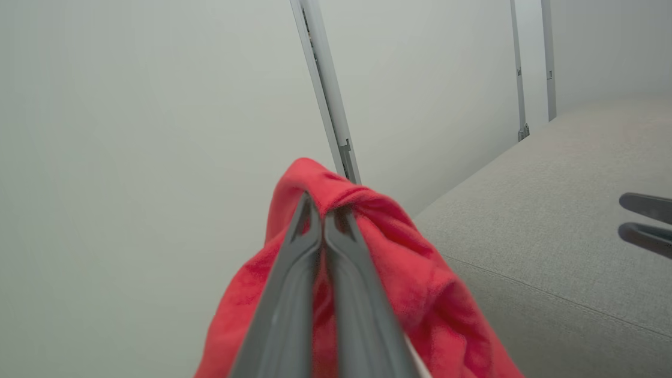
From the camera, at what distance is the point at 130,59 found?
491 millimetres

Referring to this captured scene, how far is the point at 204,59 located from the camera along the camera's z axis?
0.57 metres

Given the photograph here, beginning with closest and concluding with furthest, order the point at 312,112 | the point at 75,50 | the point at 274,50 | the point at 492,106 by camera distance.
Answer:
the point at 75,50 < the point at 274,50 < the point at 312,112 < the point at 492,106

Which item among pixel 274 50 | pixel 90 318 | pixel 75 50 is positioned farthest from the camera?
pixel 274 50

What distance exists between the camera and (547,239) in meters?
0.45

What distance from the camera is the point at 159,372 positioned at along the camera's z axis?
59.3 cm

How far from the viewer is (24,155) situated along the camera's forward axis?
425 millimetres

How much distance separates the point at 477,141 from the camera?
1238mm

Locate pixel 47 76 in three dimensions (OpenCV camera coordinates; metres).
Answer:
(-0.457, -0.178, 0.427)

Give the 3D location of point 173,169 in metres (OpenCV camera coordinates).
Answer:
(-0.317, -0.038, 0.560)

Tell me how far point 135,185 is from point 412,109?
80.1 centimetres

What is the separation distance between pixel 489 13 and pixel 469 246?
1109 mm

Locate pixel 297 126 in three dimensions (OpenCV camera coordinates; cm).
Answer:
(-9.5, -15.3, 71.6)

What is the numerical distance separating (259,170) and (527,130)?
4.243ft

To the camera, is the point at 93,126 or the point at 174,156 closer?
the point at 93,126

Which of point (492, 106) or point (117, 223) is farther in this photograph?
point (492, 106)

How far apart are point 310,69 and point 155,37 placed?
0.34m

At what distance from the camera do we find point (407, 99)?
938mm

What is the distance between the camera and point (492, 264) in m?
0.46

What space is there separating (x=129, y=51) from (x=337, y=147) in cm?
50.1

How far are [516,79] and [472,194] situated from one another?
3.496ft

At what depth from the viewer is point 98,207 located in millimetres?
495

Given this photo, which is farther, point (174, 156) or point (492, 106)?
point (492, 106)
